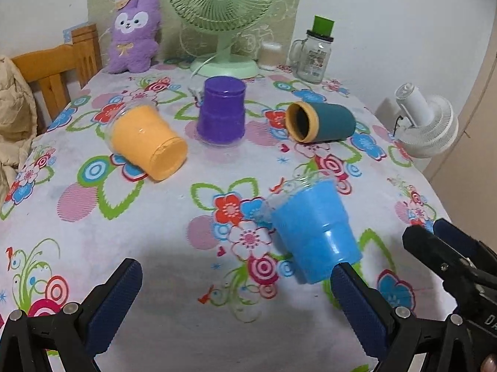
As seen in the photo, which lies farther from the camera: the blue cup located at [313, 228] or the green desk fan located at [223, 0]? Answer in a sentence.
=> Out of the blue cup located at [313, 228] and the green desk fan located at [223, 0], the one further from the camera is the green desk fan.
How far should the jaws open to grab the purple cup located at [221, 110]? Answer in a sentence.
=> A gripper closing on the purple cup located at [221, 110] needs an opening of about 59 mm.
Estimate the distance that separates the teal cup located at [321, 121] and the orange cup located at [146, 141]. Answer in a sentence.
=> Between the teal cup located at [321, 121] and the orange cup located at [146, 141], the distance is 231 mm.
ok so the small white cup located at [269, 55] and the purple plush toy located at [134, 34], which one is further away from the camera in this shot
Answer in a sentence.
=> Given the small white cup located at [269, 55] and the purple plush toy located at [134, 34], the farther one from the lens is the small white cup.
